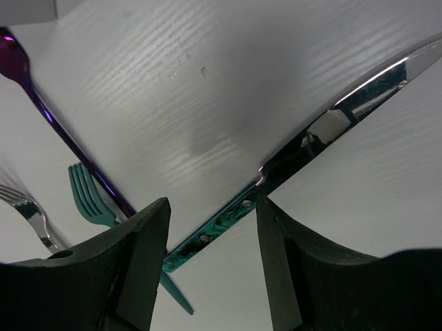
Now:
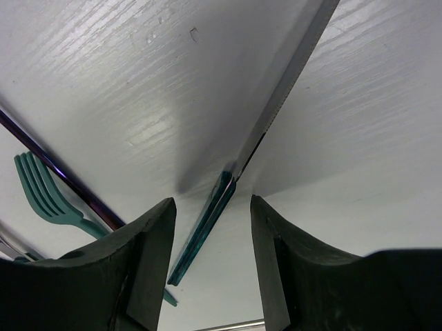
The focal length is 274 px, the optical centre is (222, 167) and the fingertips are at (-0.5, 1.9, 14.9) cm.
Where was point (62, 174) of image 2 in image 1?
[103, 182]
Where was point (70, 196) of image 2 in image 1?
[108, 201]
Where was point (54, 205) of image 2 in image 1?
[94, 207]
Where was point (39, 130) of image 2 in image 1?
[88, 146]
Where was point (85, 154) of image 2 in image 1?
[121, 165]
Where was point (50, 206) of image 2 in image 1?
[92, 207]
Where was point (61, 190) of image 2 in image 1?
[101, 195]
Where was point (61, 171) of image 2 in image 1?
[102, 179]
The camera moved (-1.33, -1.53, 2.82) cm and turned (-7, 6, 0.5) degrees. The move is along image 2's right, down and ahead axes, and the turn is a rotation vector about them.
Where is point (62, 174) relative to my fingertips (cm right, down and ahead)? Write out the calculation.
Match in image 1: (103, 182)
Lens distortion: small
With the camera's turn undone = (103, 182) rotated by (7, -6, -0.5) degrees = (67, 150)
Shift in y = 150 - 174 = -24 px
Pixels from centre = 150 - 167 = -17 px
Depth = (focal length * move down - pixels from centre * move ahead) / shift = (274 * (-1.53) - (-17) * 2.82) / (-24) = (-419.22 - (-47.94)) / (-24) = -371.28 / (-24) = 15.5 cm
Right of the camera = (x - centre x) * depth / focal length = (62 - 222) * 15.5 / 274 = -9.1 cm
Down from the camera = (y - centre y) * depth / focal length = (174 - 167) * 15.5 / 274 = 0.4 cm
From the fingertips = (right, down, depth) - fingertips = (-9.1, 0.4, 15.5) - (-0.5, 1.9, 14.9) = (-8.6, -1.5, 0.6) cm
Between the fingers? no
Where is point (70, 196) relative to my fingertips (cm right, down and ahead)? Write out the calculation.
Match in image 1: (108, 201)
Lens distortion: small
With the camera's turn undone = (108, 201) rotated by (7, -6, -0.5) degrees = (74, 169)
Shift in y = 169 - 196 = -27 px
Pixels from centre = 169 - 167 = 2 px
Depth = (focal length * move down - pixels from centre * move ahead) / shift = (274 * (-1.53) - 2 * 2.82) / (-27) = (-419.22 - 5.64) / (-27) = -424.86 / (-27) = 15.7 cm
Right of the camera = (x - centre x) * depth / focal length = (70 - 222) * 15.7 / 274 = -8.7 cm
Down from the camera = (y - centre y) * depth / focal length = (196 - 167) * 15.7 / 274 = 1.7 cm
From the fingertips = (right, down, depth) - fingertips = (-8.7, 1.7, 15.7) - (-0.5, 1.9, 14.9) = (-8.2, -0.2, 0.8) cm
Between the fingers? no
